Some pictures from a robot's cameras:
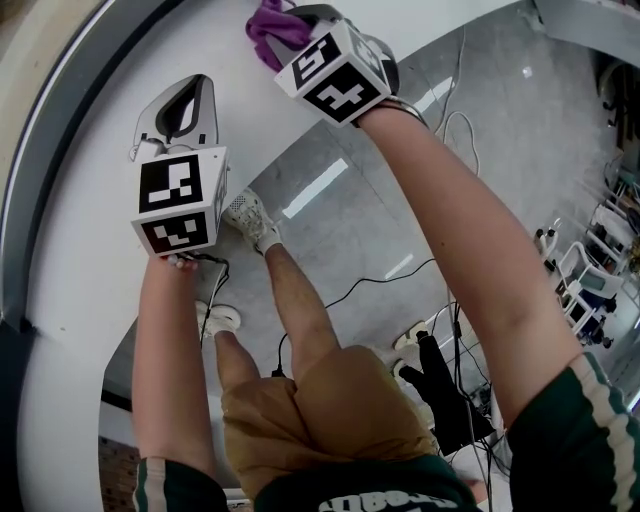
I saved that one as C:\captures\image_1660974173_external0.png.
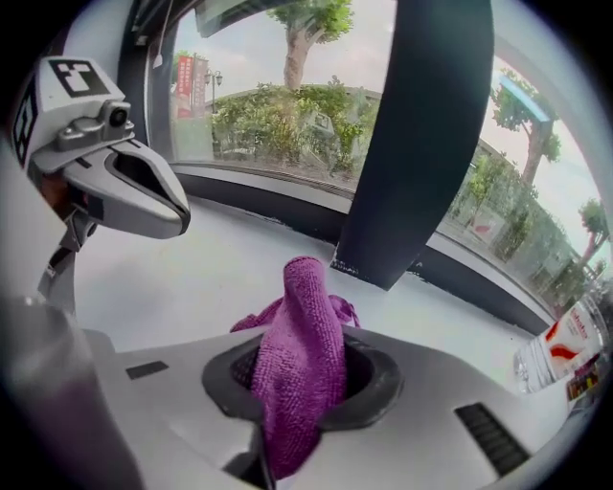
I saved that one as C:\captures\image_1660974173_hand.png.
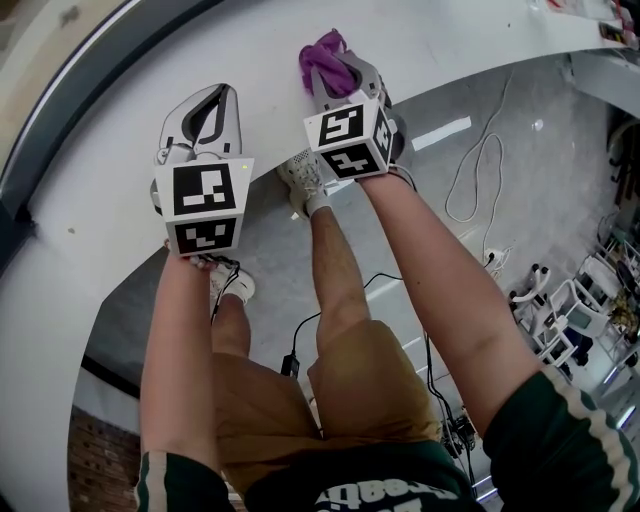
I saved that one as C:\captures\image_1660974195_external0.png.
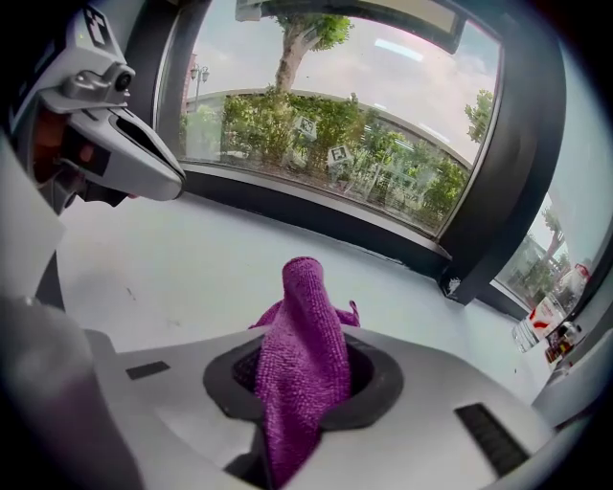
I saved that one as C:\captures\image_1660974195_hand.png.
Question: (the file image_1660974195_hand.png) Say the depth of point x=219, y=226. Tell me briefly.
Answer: Somewhere near 19.7 cm.

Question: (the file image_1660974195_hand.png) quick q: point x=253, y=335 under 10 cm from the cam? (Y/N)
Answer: Y

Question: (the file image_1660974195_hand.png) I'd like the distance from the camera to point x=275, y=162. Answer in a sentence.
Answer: The depth is 27.6 cm.

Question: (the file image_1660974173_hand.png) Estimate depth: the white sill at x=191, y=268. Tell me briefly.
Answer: Roughly 14.2 cm.

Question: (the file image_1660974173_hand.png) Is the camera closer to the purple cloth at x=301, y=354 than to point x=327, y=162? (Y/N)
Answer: Y

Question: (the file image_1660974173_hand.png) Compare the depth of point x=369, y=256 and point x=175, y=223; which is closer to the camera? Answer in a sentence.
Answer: Point x=175, y=223 is closest.

